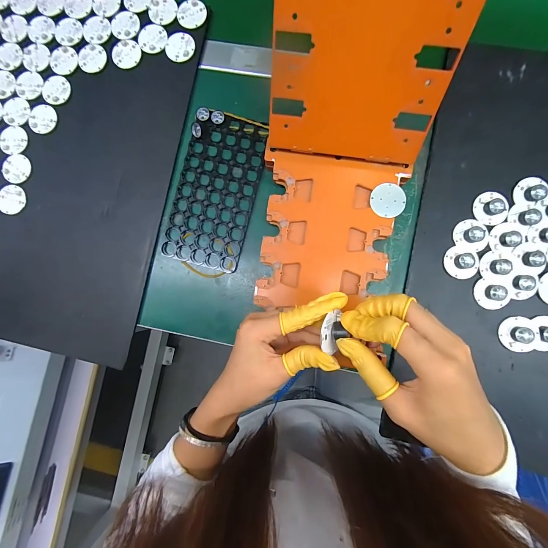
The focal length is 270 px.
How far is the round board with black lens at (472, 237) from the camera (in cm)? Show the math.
Opposite edges: (452, 235), (489, 235)
Real span ≈ 4.3 cm
Span in pixels = 489 − 452 = 37 px
Depth = focal length × real span ÷ span in pixels = 270 × 4.3 ÷ 37 = 31.4 cm
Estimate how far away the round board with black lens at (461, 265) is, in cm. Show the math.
Opposite edges: (443, 262), (479, 262)
Real span ≈ 4.2 cm
Span in pixels = 479 − 443 = 36 px
Depth = focal length × real span ÷ span in pixels = 270 × 4.2 ÷ 36 = 31.5 cm
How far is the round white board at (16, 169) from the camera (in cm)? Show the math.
Opposite edges: (1, 170), (31, 169)
Real span ≈ 4.1 cm
Span in pixels = √((31 − 1)² + (170 − 169)²) = 30 px
Depth = focal length × real span ÷ span in pixels = 270 × 4.1 ÷ 30 = 36.9 cm
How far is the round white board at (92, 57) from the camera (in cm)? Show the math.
Opposite edges: (92, 44), (92, 73)
Real span ≈ 4.0 cm
Span in pixels = 73 − 44 = 29 px
Depth = focal length × real span ÷ span in pixels = 270 × 4.0 ÷ 29 = 37.2 cm
